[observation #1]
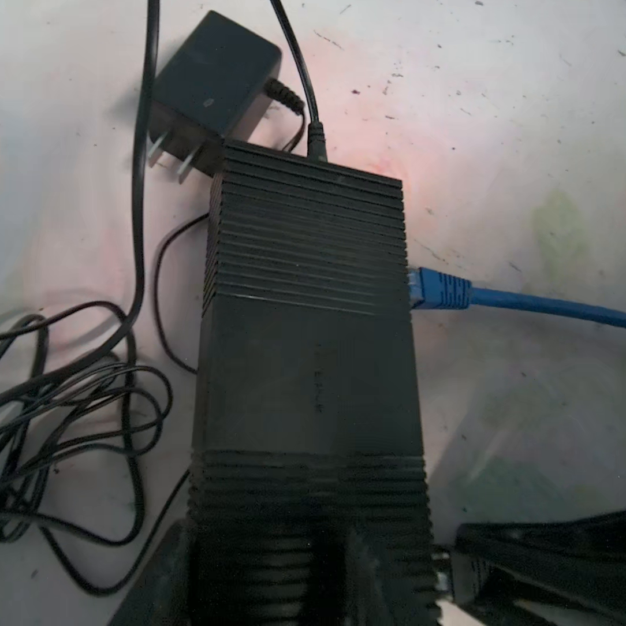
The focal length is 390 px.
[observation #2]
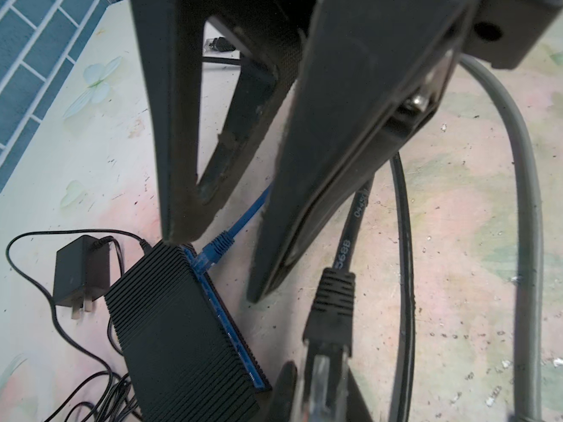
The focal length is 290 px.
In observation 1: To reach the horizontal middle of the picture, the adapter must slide right.
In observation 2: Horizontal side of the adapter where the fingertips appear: right
